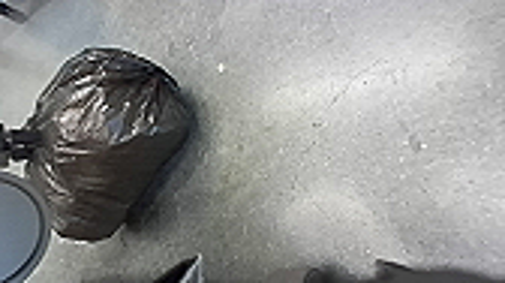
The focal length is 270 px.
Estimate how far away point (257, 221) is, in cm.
43.2
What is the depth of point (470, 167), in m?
0.305
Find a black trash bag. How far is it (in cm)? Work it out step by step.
Location: (109, 118)
Endpoints: (48, 203), (152, 66)
Span in pixels = √((152 − 48)² + (203 − 66)²) = 172 px
Real span ≈ 29.0 cm
Distance = focal length × real span ÷ span in pixels = 270 × 29.0 ÷ 172 = 45.5 cm
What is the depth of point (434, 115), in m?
0.333
